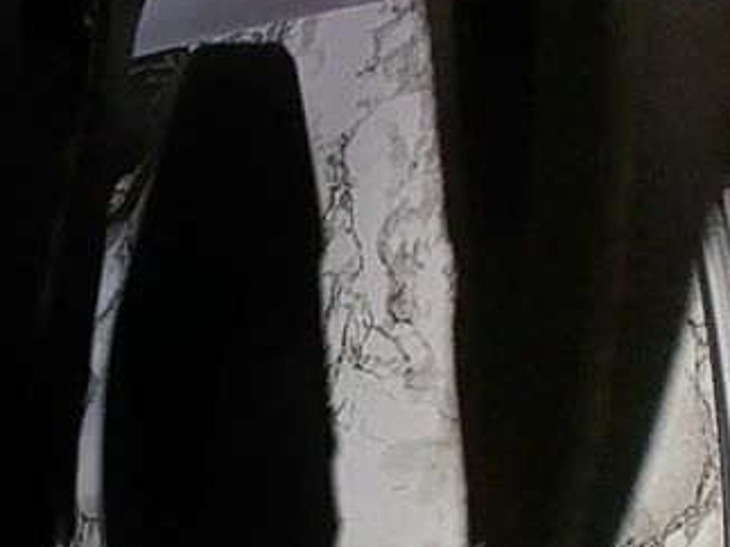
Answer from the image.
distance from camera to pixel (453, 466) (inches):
13.8
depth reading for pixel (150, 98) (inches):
23.3
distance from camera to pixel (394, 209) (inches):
18.1
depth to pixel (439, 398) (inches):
14.7
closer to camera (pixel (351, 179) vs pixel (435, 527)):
pixel (435, 527)
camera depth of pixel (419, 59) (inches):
21.0
